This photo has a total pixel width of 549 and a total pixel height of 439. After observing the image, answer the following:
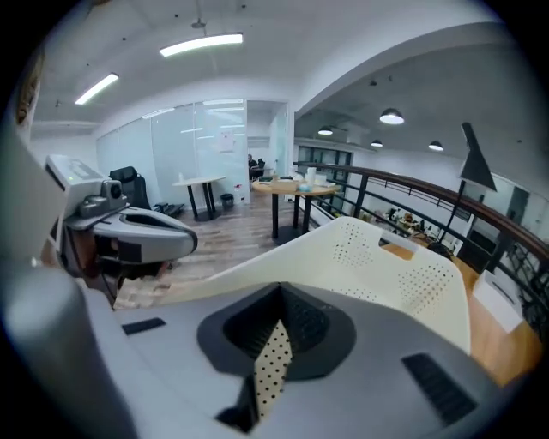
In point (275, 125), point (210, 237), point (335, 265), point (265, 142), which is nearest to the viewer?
point (335, 265)

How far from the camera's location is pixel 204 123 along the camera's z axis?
6.759ft

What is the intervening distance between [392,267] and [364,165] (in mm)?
7386

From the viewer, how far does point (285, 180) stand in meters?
1.096

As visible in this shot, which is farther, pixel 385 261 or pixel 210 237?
pixel 210 237

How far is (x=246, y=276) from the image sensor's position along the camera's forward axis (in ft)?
0.455

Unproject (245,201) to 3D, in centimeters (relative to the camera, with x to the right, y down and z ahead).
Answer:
(-80.3, -37.1, 291.6)

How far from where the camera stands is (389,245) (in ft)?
0.668

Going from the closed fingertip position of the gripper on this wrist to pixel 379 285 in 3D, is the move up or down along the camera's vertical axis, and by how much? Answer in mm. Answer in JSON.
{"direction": "down", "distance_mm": 89}

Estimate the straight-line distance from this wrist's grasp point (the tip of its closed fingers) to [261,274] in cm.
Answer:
5.2

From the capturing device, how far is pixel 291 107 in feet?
7.614

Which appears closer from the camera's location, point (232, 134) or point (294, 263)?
point (294, 263)

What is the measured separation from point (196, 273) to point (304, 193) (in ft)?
4.331

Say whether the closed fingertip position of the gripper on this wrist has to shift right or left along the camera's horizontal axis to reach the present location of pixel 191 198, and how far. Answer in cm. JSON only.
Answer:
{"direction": "left", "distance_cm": 173.1}

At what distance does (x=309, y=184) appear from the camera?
1.237m

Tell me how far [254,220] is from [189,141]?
7.122ft

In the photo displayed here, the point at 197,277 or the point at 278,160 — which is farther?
the point at 278,160

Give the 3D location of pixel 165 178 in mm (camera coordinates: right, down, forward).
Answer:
(-2543, -865, 2225)

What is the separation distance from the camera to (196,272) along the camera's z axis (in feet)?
3.757

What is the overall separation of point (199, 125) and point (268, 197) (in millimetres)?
2353

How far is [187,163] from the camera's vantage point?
226.9 cm

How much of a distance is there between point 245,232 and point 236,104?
2601mm

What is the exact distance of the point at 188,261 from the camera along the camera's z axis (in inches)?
49.88

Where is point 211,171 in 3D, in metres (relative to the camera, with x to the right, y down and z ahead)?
(-1.472, -0.984, 2.479)

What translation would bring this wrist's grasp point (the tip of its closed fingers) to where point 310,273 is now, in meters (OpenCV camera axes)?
(0.066, 0.053, 0.128)

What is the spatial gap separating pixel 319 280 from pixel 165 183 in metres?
3.430

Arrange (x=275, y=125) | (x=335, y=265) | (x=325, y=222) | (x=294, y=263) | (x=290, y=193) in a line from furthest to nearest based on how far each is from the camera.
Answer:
(x=275, y=125) → (x=325, y=222) → (x=290, y=193) → (x=335, y=265) → (x=294, y=263)
